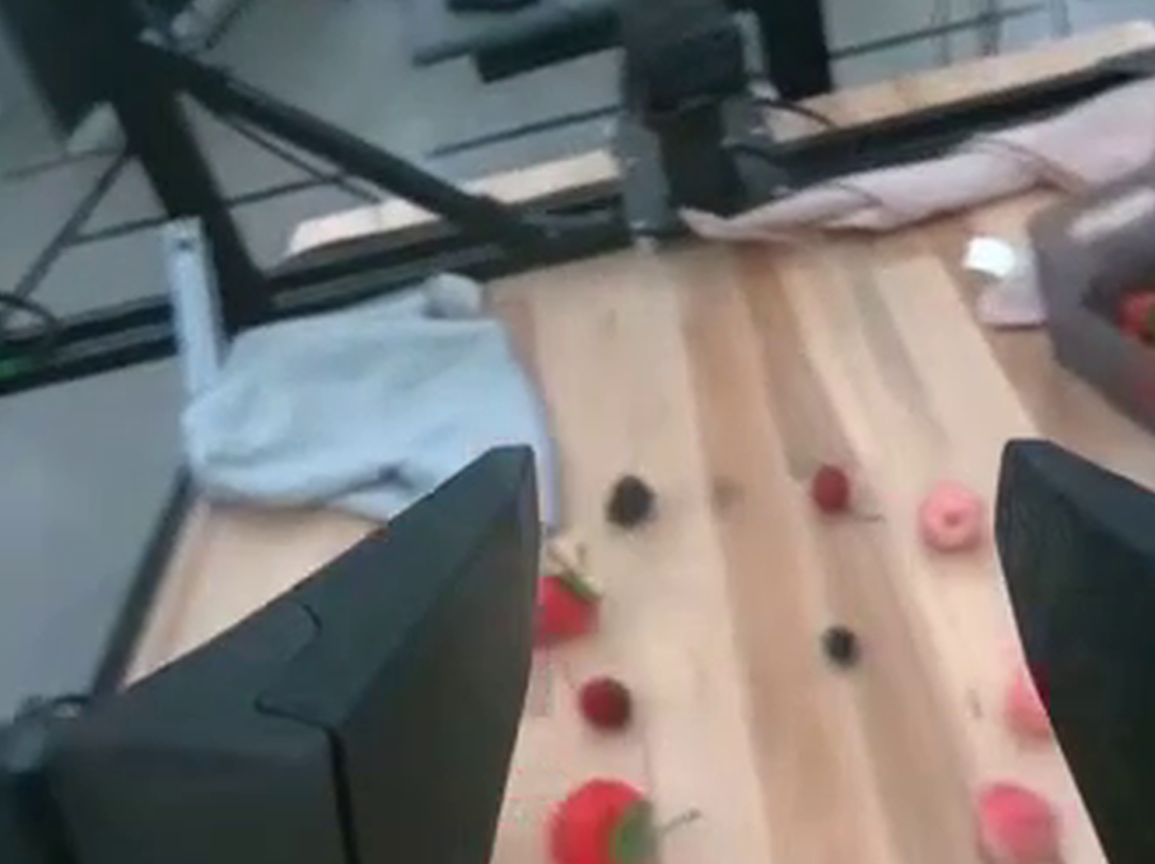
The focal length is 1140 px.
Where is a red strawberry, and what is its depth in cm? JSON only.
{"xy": [600, 823], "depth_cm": 42.7}
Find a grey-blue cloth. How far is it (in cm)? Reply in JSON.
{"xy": [365, 393], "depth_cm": 73.7}
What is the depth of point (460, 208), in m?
0.832
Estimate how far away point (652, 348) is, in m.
0.739
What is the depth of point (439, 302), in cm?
78.2
